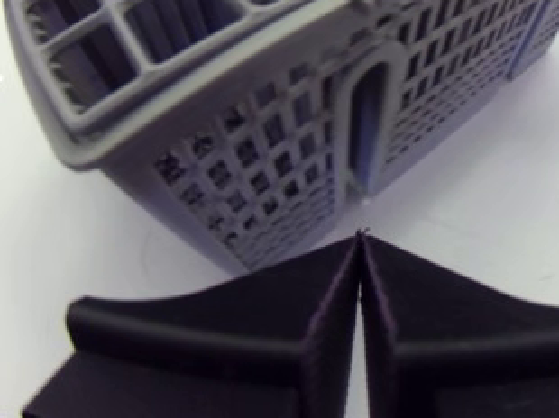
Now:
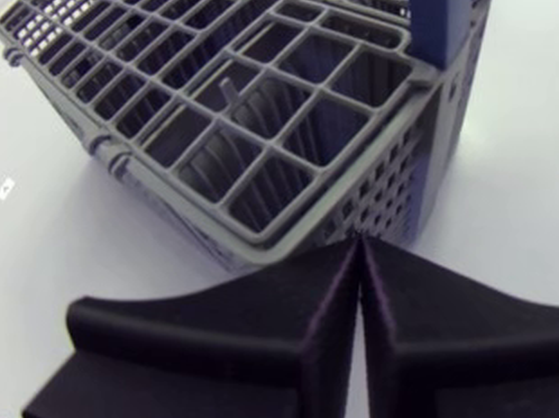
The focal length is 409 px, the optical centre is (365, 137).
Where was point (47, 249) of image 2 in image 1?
[35, 146]
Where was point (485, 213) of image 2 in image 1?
[535, 126]
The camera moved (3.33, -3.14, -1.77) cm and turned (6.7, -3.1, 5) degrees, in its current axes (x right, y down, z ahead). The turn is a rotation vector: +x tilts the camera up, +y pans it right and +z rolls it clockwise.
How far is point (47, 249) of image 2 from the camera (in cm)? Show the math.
Same point in image 1: (35, 146)
Lens distortion: too large to triangulate
Depth ≈ 19.8 cm
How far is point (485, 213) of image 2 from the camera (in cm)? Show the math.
Same point in image 1: (535, 126)
Lens distortion: too large to triangulate
Depth ≈ 20.9 cm
